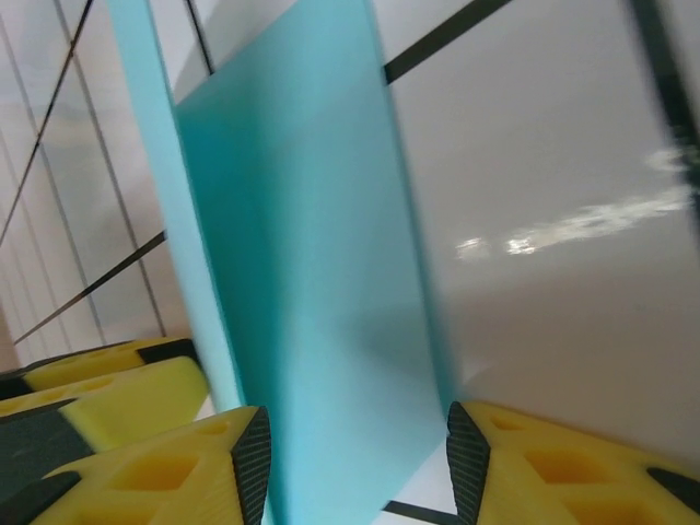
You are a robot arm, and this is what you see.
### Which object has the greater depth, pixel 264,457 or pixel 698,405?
pixel 264,457

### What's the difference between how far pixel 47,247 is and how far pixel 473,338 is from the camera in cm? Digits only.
23.0

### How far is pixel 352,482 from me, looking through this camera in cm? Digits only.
12.5

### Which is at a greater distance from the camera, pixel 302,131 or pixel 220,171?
pixel 220,171

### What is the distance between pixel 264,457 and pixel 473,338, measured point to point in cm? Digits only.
5.3

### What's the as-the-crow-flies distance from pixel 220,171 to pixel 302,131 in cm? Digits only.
4.1

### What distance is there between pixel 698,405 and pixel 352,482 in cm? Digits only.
9.1

